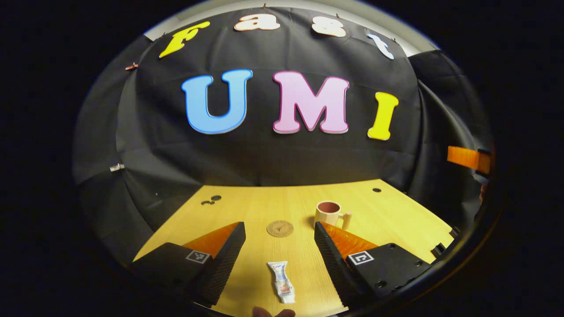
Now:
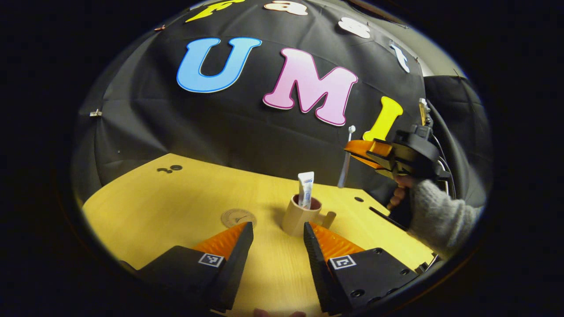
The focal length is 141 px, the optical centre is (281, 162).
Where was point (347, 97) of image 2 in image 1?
[344, 104]
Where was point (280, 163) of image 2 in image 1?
[302, 174]
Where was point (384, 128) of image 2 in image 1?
[385, 122]
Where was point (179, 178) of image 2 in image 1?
[222, 206]
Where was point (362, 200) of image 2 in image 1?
[380, 190]
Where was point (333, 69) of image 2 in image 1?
[324, 82]
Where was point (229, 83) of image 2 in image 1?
[240, 120]
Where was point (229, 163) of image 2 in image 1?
[258, 183]
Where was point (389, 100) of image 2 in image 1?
[383, 94]
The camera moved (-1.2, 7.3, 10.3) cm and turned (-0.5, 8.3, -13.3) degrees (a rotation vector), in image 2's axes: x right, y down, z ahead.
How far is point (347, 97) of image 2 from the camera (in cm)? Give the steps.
In image 1: (344, 104)
Lens distortion: too large to triangulate
Depth ≈ 50.8 cm
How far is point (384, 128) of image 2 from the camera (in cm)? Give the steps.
In image 1: (385, 122)
Lens distortion: too large to triangulate
Depth ≈ 56.6 cm
